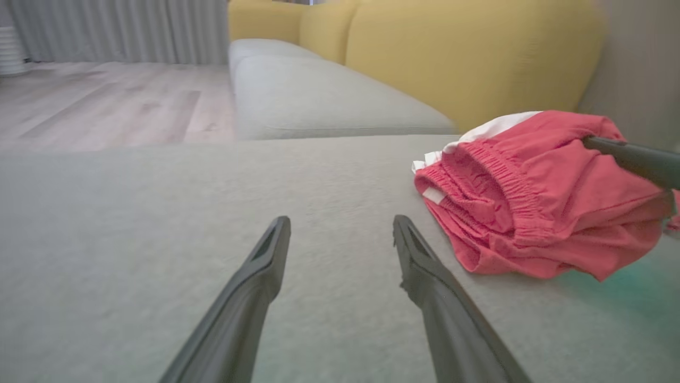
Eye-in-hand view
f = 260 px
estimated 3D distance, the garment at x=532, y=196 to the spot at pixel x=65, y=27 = 396.8 cm
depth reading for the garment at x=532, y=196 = 18.7 cm
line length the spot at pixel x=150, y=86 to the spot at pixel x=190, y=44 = 125.0 cm
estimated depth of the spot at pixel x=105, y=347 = 12.4 cm
